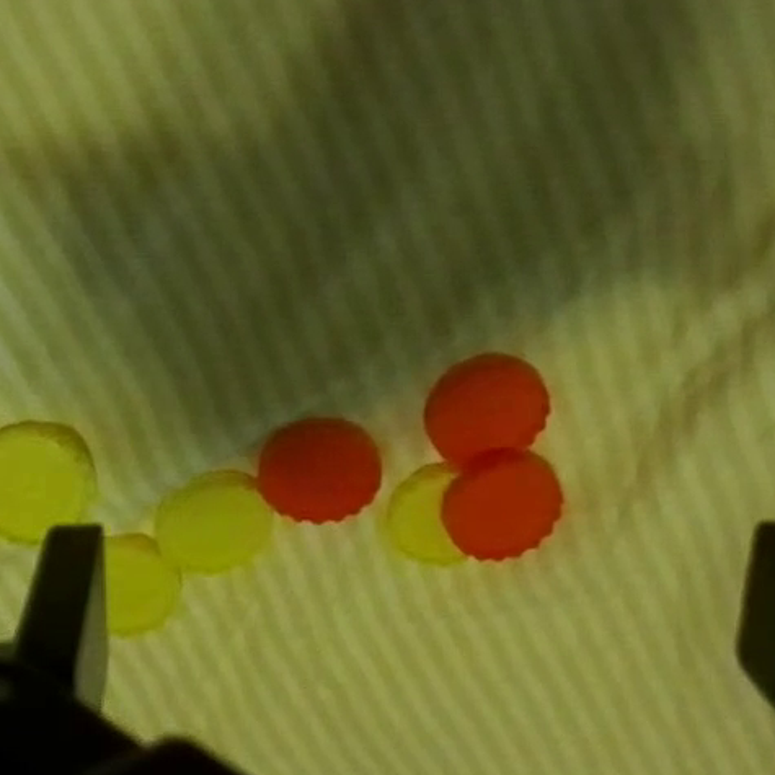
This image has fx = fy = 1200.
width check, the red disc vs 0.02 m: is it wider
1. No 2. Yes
2
